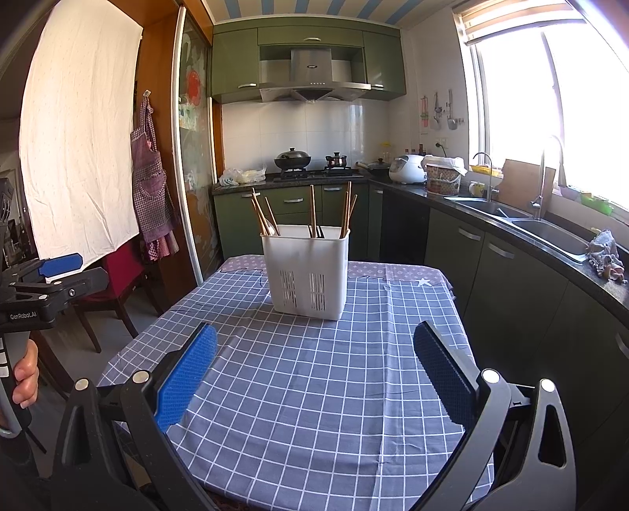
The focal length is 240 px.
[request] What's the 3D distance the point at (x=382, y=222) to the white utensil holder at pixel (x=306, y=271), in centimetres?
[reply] 147.1 centimetres
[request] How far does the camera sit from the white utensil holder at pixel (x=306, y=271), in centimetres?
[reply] 39.9 centimetres
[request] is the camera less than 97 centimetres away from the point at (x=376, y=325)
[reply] yes
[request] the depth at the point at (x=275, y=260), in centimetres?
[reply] 40.7 centimetres
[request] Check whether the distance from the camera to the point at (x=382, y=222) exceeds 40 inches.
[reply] yes
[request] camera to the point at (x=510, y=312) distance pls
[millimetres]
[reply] 615 millimetres
